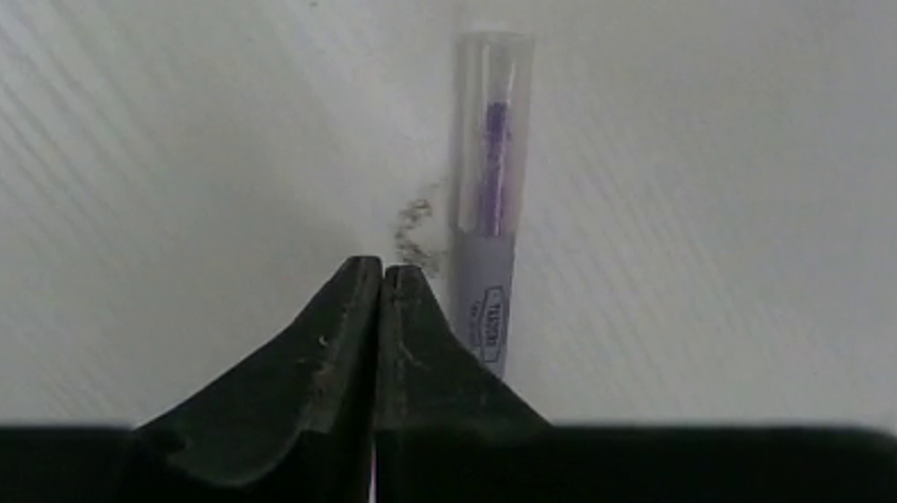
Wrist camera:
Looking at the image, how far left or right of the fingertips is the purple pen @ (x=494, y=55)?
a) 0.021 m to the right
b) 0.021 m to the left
a
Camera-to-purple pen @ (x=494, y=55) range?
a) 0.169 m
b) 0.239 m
a
